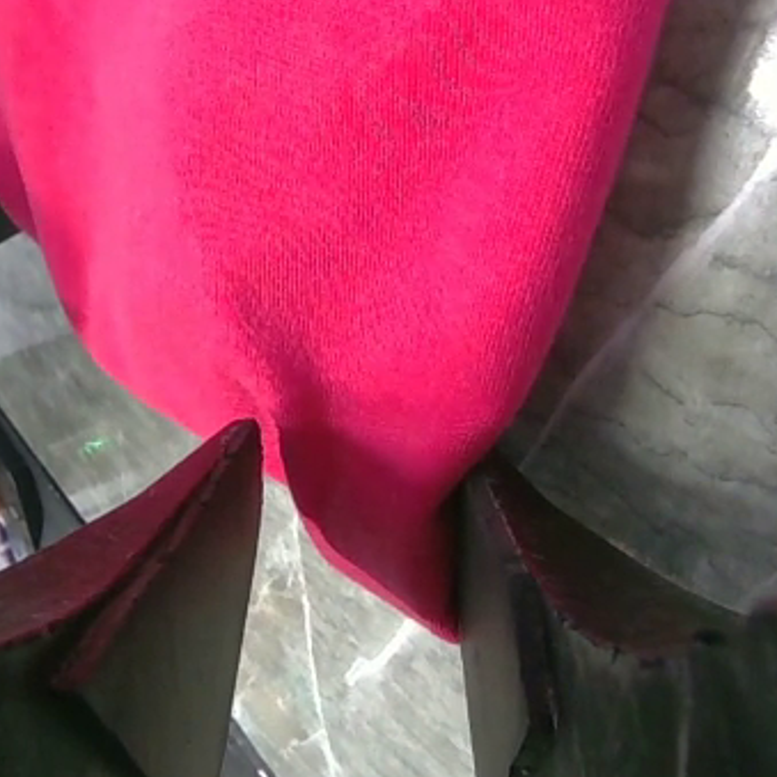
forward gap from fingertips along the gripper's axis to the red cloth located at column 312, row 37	0.7 inches
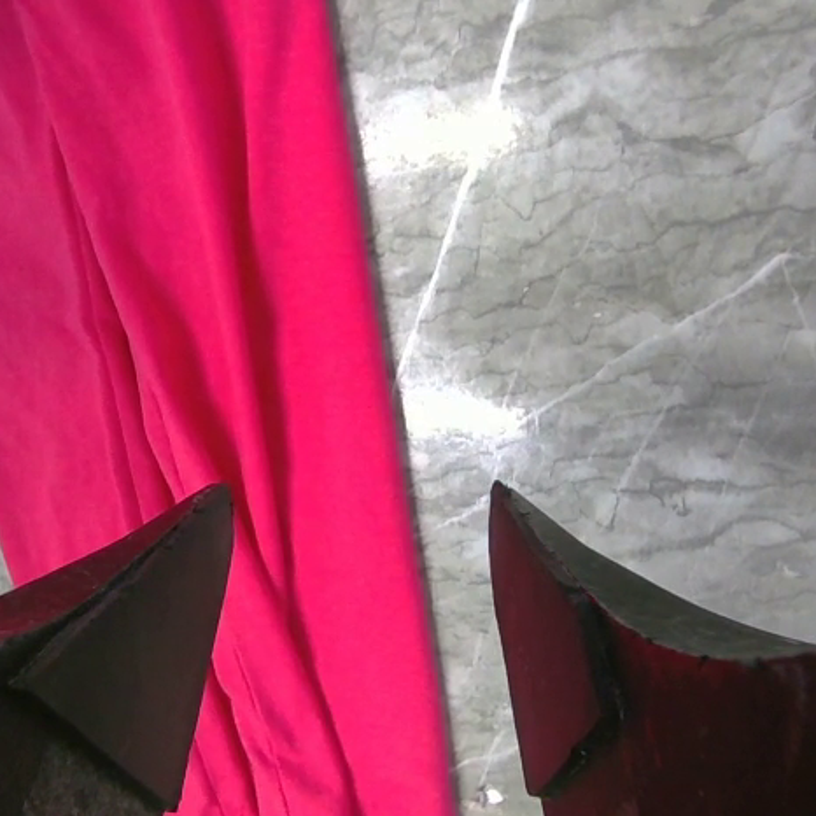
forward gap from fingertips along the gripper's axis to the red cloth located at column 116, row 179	4.8 inches
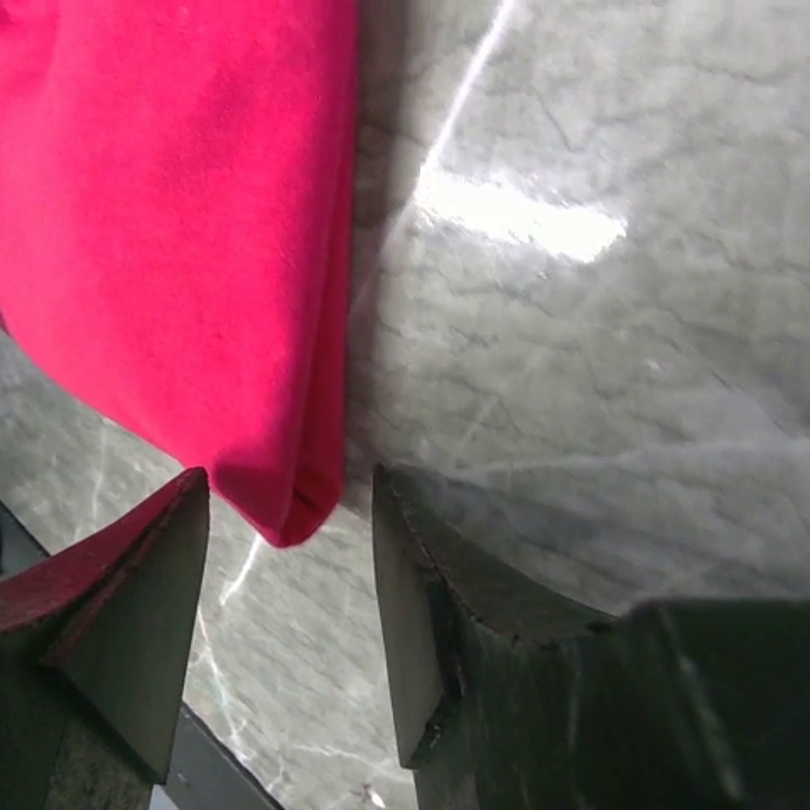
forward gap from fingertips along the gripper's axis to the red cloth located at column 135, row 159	1.5 inches
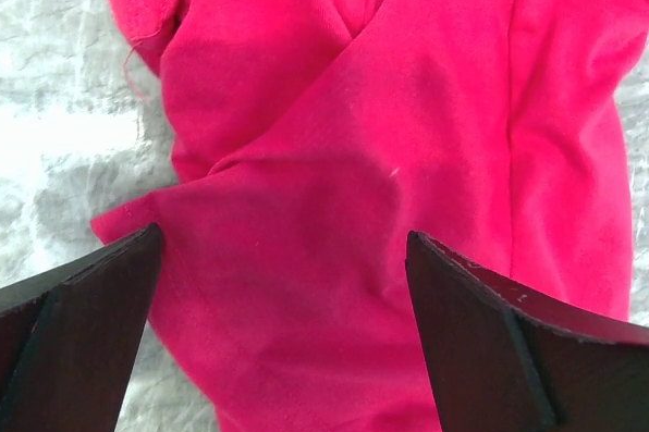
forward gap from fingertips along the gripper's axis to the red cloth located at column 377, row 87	1.4 inches
